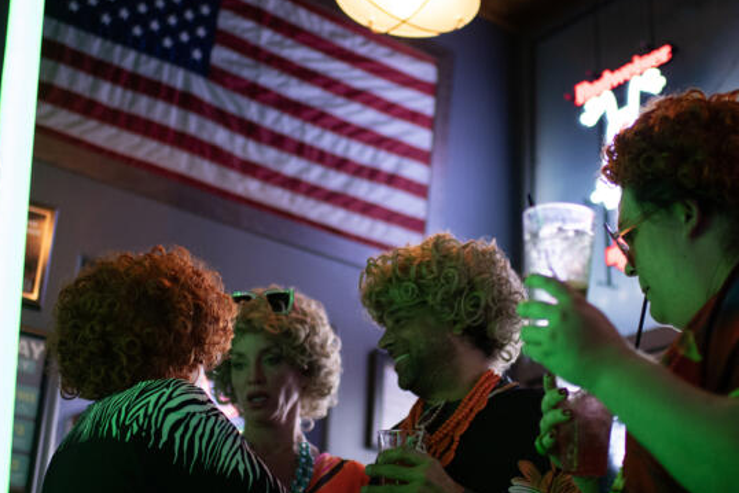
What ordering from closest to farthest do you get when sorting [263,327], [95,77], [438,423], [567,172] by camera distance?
[438,423] < [263,327] < [95,77] < [567,172]

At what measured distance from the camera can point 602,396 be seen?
103 centimetres

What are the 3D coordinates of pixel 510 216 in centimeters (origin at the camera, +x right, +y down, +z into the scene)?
(89, -19, 621)

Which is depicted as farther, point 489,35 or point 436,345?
point 489,35

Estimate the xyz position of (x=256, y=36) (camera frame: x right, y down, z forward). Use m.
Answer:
(-0.59, -1.10, 5.22)

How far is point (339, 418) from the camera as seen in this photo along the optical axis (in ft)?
16.2

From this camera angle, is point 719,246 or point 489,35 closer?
point 719,246

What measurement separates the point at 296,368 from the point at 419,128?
2.92 m

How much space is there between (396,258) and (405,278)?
7 centimetres

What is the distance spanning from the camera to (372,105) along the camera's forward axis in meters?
5.57

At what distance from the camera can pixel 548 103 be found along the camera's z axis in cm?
628

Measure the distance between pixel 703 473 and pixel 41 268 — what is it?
144 inches

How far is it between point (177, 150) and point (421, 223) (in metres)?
1.51

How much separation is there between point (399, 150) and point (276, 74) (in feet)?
2.76

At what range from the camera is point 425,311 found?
2.18 m

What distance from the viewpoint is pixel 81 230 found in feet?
14.4

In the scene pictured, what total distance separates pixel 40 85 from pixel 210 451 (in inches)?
129

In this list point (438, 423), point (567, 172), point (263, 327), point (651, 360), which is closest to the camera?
point (651, 360)

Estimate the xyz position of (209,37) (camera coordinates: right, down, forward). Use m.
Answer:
(-0.81, -1.05, 5.02)

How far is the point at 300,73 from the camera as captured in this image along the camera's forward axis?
5.32m

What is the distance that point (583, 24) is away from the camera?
6201mm

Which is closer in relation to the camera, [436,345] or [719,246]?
[719,246]

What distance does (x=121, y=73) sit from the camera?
4670mm
